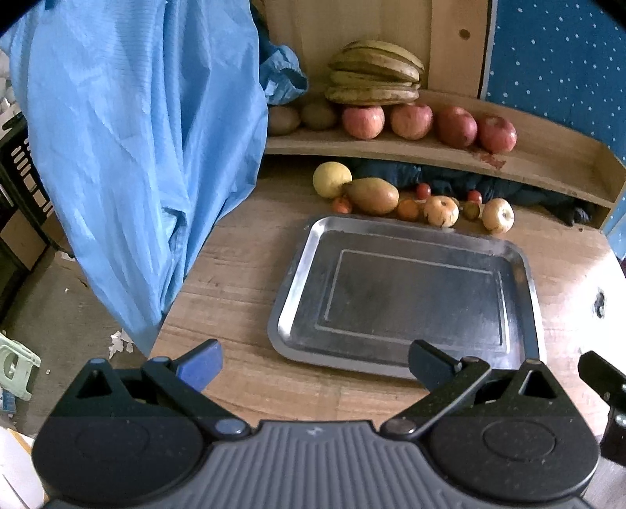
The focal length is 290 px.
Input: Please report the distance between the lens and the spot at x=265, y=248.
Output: 378 mm.
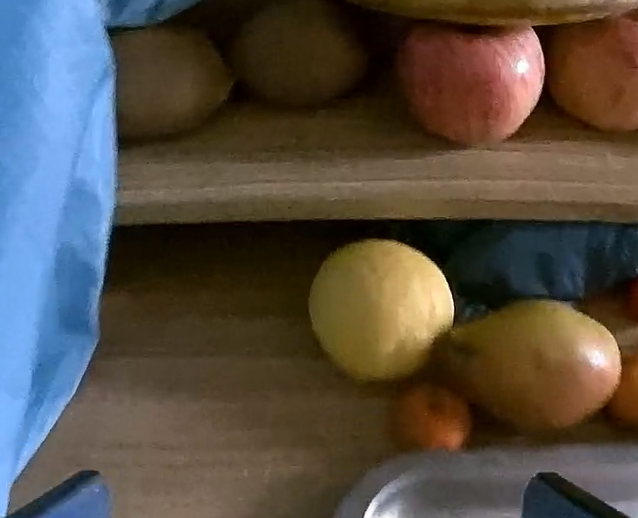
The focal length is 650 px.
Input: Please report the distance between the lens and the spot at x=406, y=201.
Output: 285 mm.
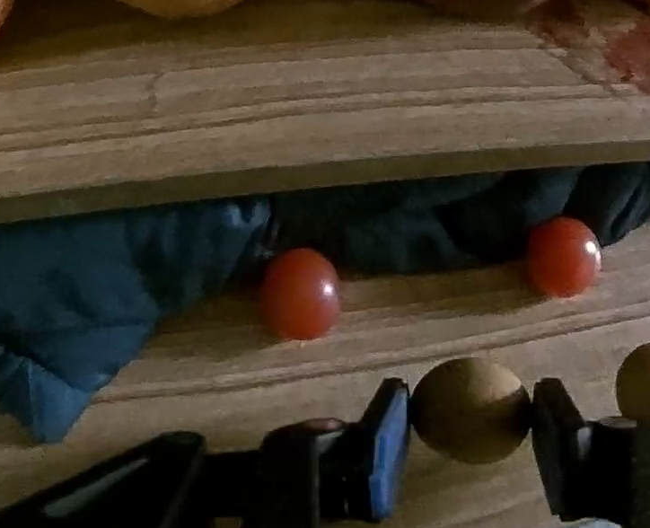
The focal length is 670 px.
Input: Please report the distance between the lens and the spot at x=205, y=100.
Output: 150 mm.
